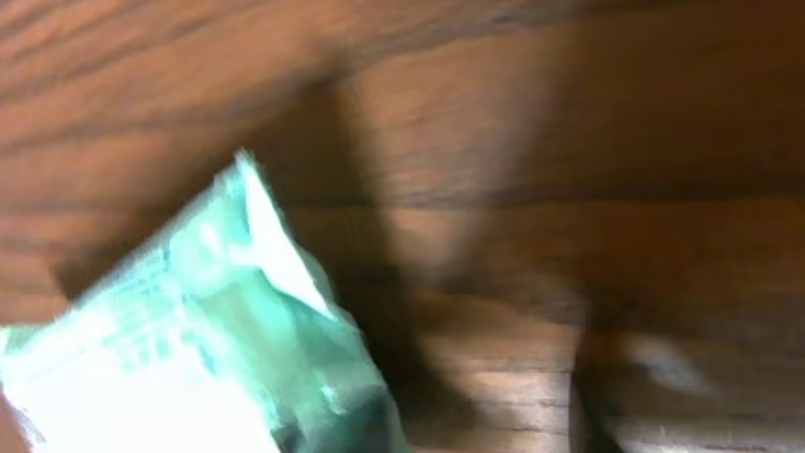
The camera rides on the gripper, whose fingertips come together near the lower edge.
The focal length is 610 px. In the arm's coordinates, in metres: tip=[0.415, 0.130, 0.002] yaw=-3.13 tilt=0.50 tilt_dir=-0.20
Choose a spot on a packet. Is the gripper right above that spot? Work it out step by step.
Packet: at (189, 399)
Spot straight below the gripper: (492, 391)
Offset right in the picture ≈ -0.053 m
Offset up in the picture ≈ -0.006 m
Picture right, in the arm's axes = (cos(yaw), sin(yaw)) = (cos(-3.13), sin(-3.13)) = (-1.000, -0.012)
Picture up, in the arm's axes = (-sin(yaw), cos(yaw)) = (0.012, -1.000)
Move = offset right * picture right + offset up * picture up = -0.053 * (-1.000, -0.012) + (-0.006) * (0.012, -1.000) = (0.053, 0.007) m
Target = tip + move = (0.415, 0.130) + (0.053, 0.007) = (0.468, 0.137) m
Distance to move = sqrt(0.053^2 + 0.007^2) = 0.053 m
Lined up (within 0.02 m)? 0.053 >= 0.02, so no
